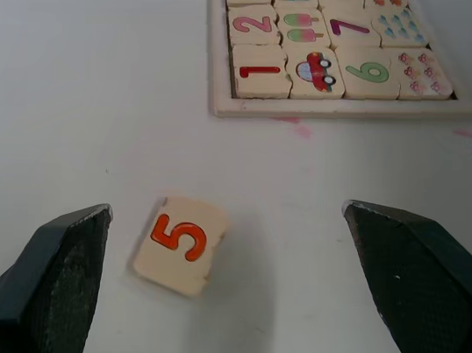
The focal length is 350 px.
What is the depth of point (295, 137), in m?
0.16
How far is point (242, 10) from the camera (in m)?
0.20
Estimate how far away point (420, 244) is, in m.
0.07
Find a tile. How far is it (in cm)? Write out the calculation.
Position in the image: (180, 244)
Opposite edges: (163, 286), (200, 201)
Apparent size = √((200 − 163)² + (286 − 201)²) = 93 px
Physical size ≈ 3.6 cm
Depth = focal length × physical size / apparent size = 350 × 3.6 / 93 = 13.5 cm
